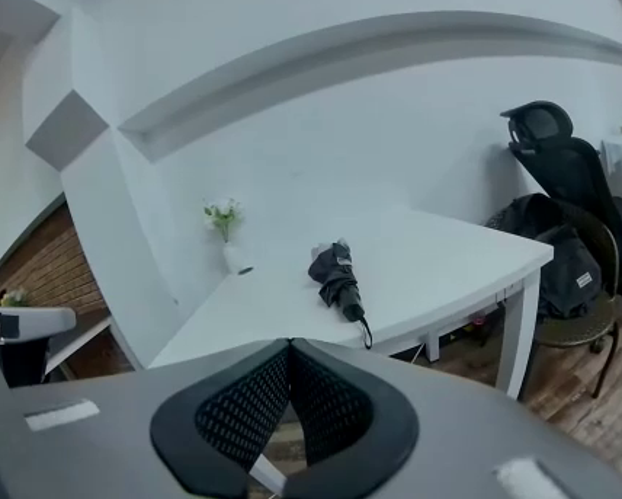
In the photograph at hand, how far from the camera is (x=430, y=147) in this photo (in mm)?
782

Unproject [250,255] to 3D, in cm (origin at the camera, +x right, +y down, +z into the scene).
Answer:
(-24.9, 2.6, 88.6)

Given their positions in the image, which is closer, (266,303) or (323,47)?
(266,303)

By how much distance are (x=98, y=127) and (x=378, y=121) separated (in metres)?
1.09

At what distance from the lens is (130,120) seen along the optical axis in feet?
1.92

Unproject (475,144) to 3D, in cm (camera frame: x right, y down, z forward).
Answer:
(71.9, -43.2, 77.5)

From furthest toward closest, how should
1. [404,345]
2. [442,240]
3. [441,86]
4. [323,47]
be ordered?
[404,345] > [441,86] > [323,47] > [442,240]

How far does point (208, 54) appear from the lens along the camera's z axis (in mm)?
533

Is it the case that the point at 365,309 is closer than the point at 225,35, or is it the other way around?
the point at 365,309

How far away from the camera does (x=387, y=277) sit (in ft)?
1.42

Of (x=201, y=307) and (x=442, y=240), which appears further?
(x=201, y=307)

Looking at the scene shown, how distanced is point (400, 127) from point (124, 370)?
2112 mm

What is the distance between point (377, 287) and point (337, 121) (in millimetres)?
652

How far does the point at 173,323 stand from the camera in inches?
29.89

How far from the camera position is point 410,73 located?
700mm

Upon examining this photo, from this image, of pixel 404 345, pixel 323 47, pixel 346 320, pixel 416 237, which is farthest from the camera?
pixel 404 345

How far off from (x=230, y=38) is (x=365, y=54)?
0.52m

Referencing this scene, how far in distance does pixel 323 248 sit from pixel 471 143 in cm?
83.2

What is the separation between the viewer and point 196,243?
86.9 centimetres

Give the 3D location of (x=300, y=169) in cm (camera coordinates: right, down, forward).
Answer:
(-3.9, -30.4, 80.0)

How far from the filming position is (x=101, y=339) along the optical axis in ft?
3.44

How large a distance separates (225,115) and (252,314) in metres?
0.75

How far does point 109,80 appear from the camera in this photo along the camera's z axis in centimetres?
52.0
